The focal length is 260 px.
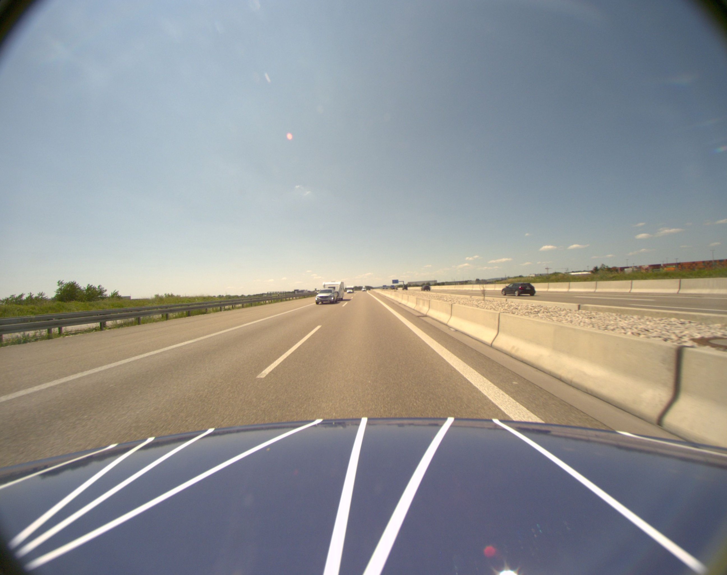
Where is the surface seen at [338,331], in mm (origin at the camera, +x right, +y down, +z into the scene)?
(-1003, 1588, 9833)

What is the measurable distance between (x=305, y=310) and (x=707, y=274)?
106 ft

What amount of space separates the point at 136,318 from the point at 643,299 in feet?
101

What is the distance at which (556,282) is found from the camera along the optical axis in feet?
107

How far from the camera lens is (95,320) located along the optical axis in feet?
38.7

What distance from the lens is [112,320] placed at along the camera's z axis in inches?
497

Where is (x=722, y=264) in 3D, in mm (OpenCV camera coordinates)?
(28982, -2084, 20711)

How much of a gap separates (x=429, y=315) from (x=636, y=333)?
26.5 ft

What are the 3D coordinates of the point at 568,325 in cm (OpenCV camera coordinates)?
(441, 76, 552)

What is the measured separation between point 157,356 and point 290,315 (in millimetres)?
10109

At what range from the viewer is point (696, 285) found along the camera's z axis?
18515 mm

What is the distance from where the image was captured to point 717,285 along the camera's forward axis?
17406 millimetres

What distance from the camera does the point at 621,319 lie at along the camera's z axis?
5.51 meters

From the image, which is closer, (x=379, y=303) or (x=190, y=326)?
(x=190, y=326)

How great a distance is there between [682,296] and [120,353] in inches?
1259

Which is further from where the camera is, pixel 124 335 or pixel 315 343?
pixel 124 335

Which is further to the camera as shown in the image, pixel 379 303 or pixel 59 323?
pixel 379 303

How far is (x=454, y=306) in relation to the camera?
1054 cm

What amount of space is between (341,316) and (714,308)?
17.3 m

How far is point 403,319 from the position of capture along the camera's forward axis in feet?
41.2

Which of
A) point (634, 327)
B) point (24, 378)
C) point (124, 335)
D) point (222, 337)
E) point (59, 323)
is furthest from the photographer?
point (59, 323)

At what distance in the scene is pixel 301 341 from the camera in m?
8.29

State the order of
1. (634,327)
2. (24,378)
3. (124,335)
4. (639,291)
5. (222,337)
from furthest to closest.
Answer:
(639,291)
(124,335)
(222,337)
(24,378)
(634,327)
